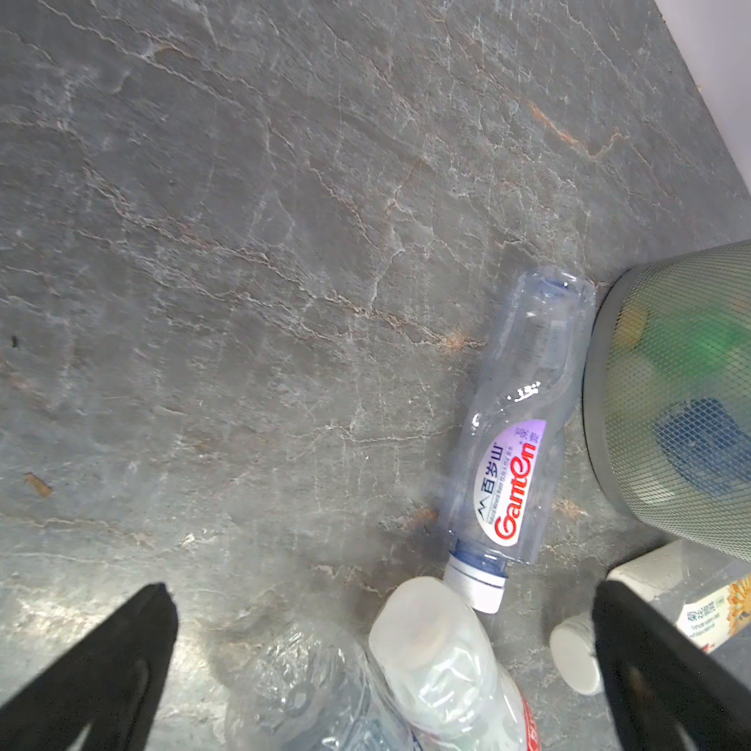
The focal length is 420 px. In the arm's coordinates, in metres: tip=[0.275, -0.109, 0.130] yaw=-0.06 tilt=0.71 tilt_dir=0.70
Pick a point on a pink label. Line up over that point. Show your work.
Pink label: pixel (510, 457)
Where the gripper would land: (231, 490)
Gap right in the picture: about 0.128 m
Gap up in the picture: about 0.009 m
Picture right, in the arm's axes = (cos(yaw), sin(yaw)) = (cos(-0.06), sin(-0.06)) = (0.998, -0.060)
Picture up, in the arm's axes = (-sin(yaw), cos(yaw)) = (0.060, 0.998)
Move = gap right * picture right + gap up * picture up = 0.128 * (0.998, -0.060) + 0.009 * (0.060, 0.998) = (0.128, 0.001) m
Goal = tip + move = (0.275, -0.109) + (0.128, 0.001) = (0.403, -0.108) m
Distance to move = sqrt(0.128^2 + 0.001^2) = 0.128 m
Lined up before the move (within 0.02 m)? 0.128 >= 0.02, so no
